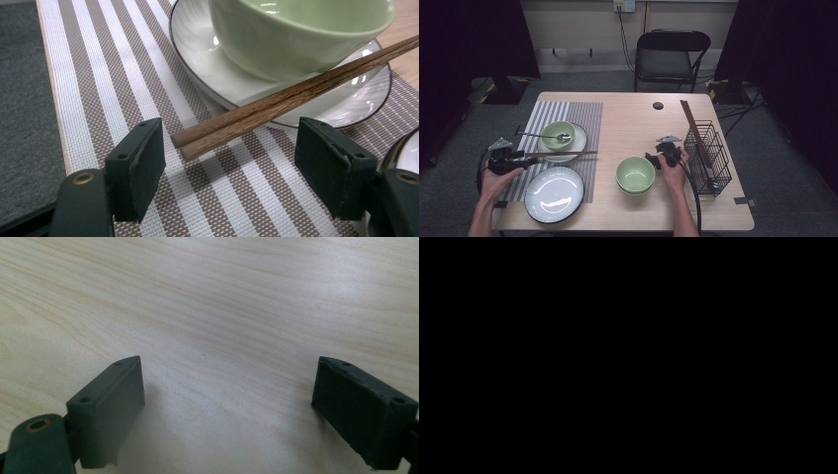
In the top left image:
i need the depth for the white plate near column 198, row 54
Answer:
17.8cm
How far away does the chopsticks near column 276, row 101 sit from the point where this was shot?
Answer:
12.7cm
Determine whether the striped mat near column 100, row 74 is positioned at a distance of less than 7cm from the camera.
Answer:
nope
The green bowl near column 297, row 34 and pixel column 124, row 77: which is further from the camera?
Answer:
pixel column 124, row 77
Is pixel column 276, row 195 less than 8cm away from where the picture was taken?
Answer:
nope
